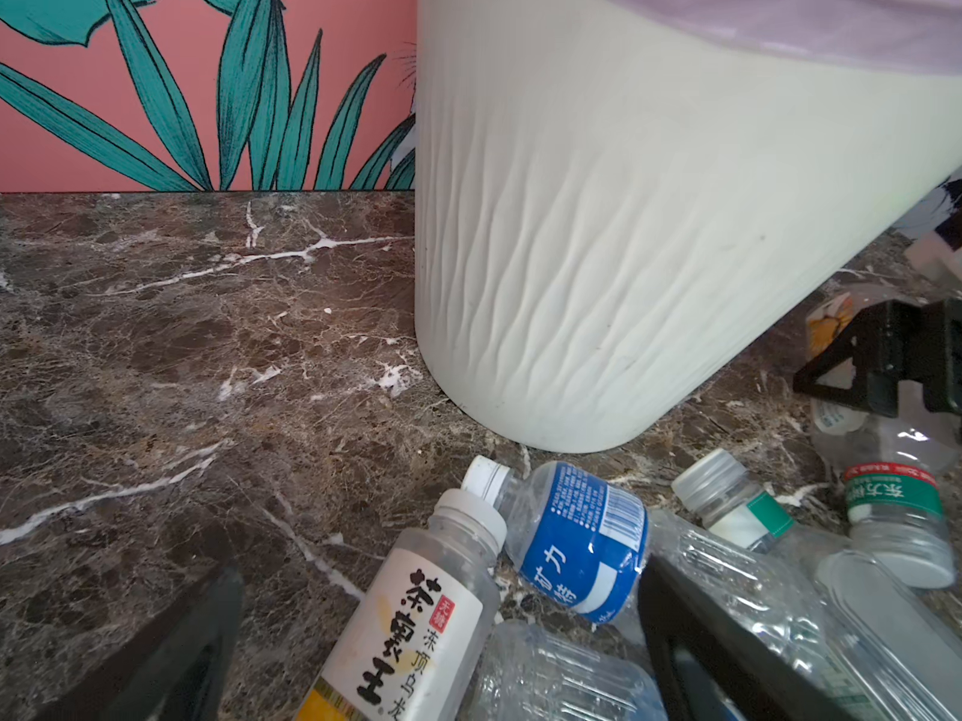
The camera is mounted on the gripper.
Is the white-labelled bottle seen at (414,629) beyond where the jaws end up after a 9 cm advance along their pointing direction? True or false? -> False
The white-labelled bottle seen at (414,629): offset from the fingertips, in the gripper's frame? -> Left by 0.8 cm, then down by 8.1 cm, then forward by 3.8 cm
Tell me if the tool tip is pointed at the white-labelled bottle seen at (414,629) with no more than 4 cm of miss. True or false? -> False
